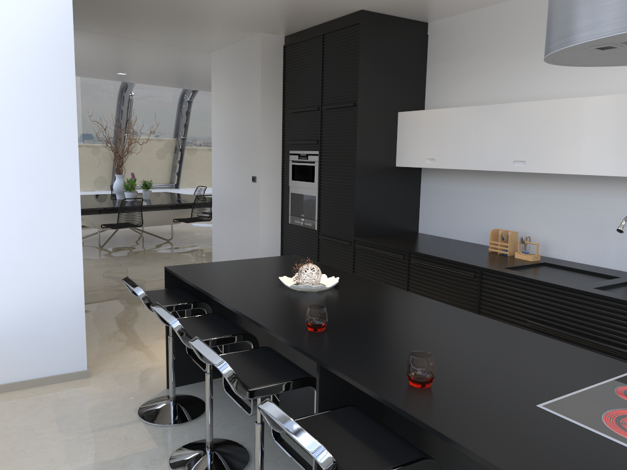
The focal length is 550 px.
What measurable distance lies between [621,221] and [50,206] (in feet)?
12.8

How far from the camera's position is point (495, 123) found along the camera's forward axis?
4248mm

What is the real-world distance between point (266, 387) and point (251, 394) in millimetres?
65

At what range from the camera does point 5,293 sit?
3570mm

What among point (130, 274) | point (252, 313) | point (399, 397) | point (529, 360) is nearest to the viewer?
point (399, 397)

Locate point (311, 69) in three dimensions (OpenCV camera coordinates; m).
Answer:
(-0.02, -1.70, 5.57)

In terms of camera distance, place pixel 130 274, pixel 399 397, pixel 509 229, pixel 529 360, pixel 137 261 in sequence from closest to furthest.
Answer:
pixel 399 397 → pixel 529 360 → pixel 509 229 → pixel 130 274 → pixel 137 261

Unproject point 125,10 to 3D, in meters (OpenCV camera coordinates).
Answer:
(-1.75, -2.09, 5.06)

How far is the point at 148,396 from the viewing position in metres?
3.62

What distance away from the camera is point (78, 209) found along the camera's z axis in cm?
373

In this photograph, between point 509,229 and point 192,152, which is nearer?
point 509,229

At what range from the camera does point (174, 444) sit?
120 inches

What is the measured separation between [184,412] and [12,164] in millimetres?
1919

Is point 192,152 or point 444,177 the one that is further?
point 192,152

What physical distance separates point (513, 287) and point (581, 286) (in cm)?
44

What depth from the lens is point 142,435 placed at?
312 centimetres

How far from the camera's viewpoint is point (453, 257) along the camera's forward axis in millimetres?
4207

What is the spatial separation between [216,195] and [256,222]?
127cm

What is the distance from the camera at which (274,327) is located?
2.40 meters

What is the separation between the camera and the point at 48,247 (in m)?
3.66

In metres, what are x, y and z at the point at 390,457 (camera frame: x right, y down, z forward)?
(0.22, 0.65, 1.60)

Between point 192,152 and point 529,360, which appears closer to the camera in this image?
point 529,360

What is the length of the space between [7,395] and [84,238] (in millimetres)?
6574
